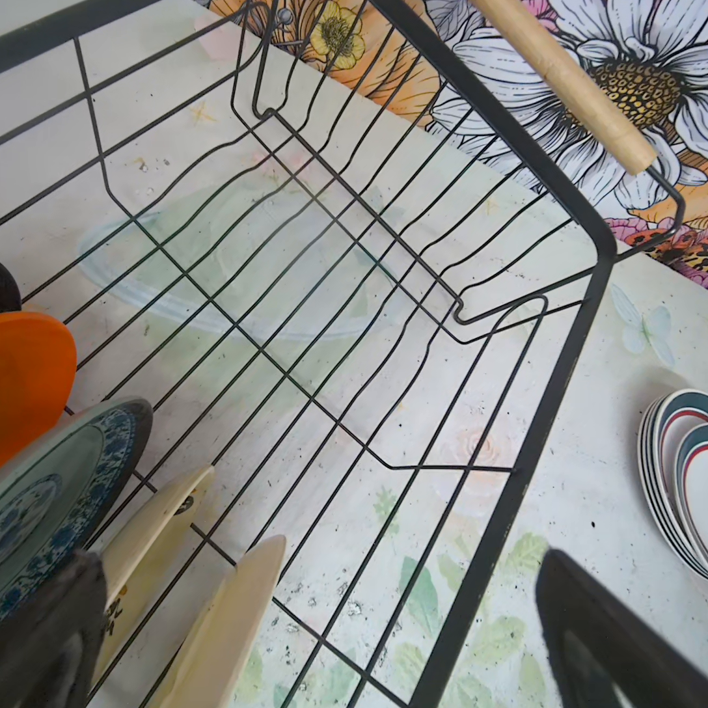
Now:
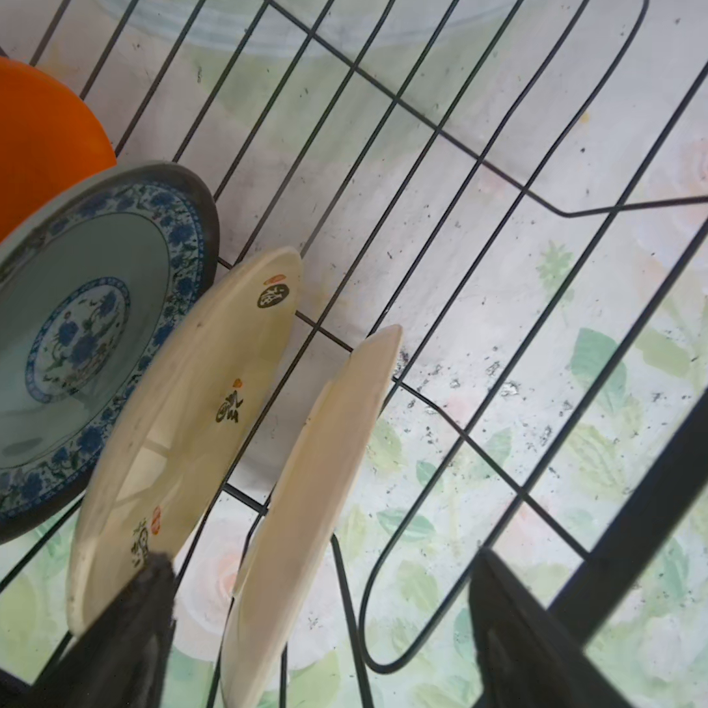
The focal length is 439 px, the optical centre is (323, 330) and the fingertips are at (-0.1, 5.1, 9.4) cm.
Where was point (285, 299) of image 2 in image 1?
[189, 510]
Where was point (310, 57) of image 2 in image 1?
[232, 338]
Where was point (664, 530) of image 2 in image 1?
[441, 690]
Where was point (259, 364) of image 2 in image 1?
[145, 572]
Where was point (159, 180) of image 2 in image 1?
[127, 408]
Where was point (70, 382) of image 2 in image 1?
out of view
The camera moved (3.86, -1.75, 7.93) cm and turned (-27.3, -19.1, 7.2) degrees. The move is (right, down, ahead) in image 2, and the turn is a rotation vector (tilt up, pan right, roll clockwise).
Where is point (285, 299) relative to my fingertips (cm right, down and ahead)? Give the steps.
Same point in image 1: (189, 510)
Lens distortion: small
With the camera's turn undone = (189, 510) rotated by (27.3, 19.1, -7.2) degrees = (354, 293)
Shift in x = 354 - 285 = 69 px
Pixels from centre = 354 - 323 = 31 px
Depth = (focal length × move right - pixels from centre × move ahead) / shift = (439 × 3.86 - 31 × 7.93) / 69 = (1694.54 - 245.83) / 69 = 1448.71 / 69 = 21.0 cm
Right of the camera = (x - centre x) × depth / focal length = (285 - 323) × 21.0 / 439 = -1.8 cm
Down from the camera = (y - centre y) × depth / focal length = (299 - 330) × 21.0 / 439 = -1.5 cm
From the fingertips = (right, down, depth) - fingertips = (-1.8, -1.5, 21.0) - (-0.1, 5.1, 9.4) = (-1.7, -6.6, 11.6) cm
Would the fingertips close on that exact spot? no
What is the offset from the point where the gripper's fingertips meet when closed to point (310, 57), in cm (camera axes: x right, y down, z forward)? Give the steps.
Same point in image 1: (232, 338)
Lens distortion: small, but non-square pixels can throw off triangulation
Depth ≈ 23.7 cm
Right of the camera ≈ -0.7 cm
Down from the camera ≈ -13.8 cm
From the fingertips = (right, down, depth) - fingertips = (-0.7, -13.8, 23.7) - (-0.1, 5.1, 9.4) = (-0.6, -18.9, 14.3) cm
Would the fingertips close on that exact spot? no
